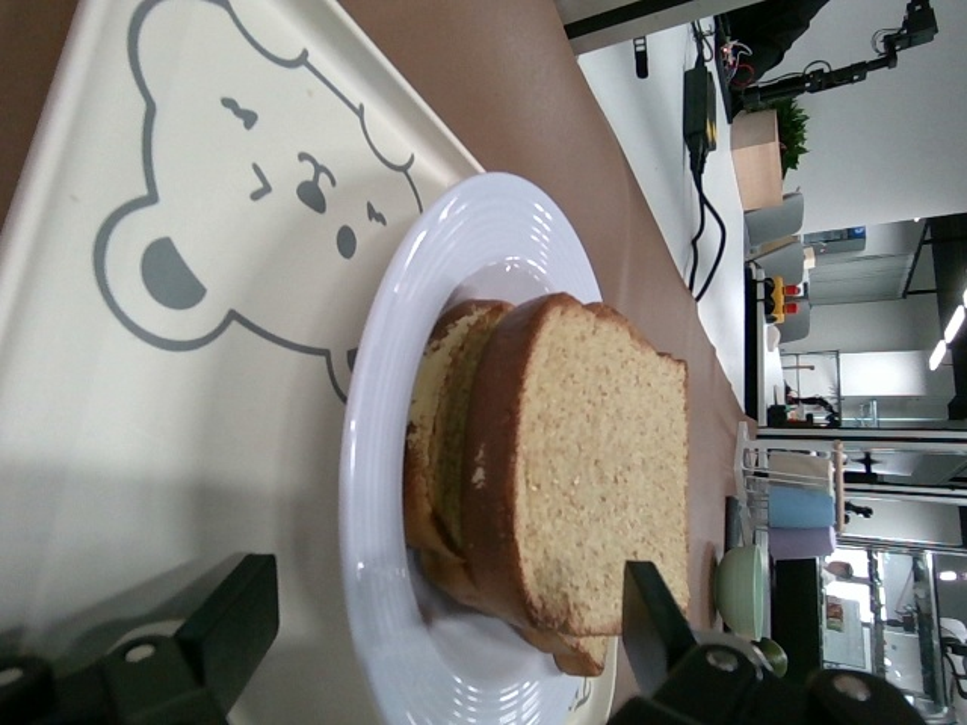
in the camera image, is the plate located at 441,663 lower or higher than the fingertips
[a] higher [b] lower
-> [b]
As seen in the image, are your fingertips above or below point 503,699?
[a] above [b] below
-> [a]
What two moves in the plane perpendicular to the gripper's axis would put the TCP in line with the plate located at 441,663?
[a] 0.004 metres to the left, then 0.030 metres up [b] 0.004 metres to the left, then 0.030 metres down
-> [b]
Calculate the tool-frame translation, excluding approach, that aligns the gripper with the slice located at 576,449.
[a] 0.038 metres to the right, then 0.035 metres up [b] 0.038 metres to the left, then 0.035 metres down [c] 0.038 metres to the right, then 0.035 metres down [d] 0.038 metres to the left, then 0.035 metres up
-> [a]
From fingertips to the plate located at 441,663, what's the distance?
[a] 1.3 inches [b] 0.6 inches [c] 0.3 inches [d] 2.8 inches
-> [a]
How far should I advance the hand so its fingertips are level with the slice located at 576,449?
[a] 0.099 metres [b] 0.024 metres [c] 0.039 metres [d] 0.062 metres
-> [b]
